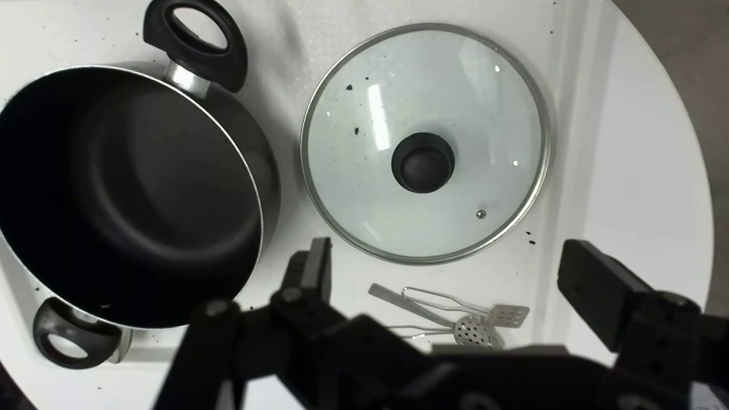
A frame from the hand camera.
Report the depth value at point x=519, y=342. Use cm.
Around 48.6 centimeters
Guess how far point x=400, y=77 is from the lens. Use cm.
Around 40.7 centimeters
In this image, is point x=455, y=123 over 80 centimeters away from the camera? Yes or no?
No
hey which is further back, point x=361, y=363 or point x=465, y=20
Point x=465, y=20
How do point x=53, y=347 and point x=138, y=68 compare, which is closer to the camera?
Point x=138, y=68
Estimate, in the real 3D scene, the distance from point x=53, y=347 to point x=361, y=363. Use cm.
Around 48.3 centimeters
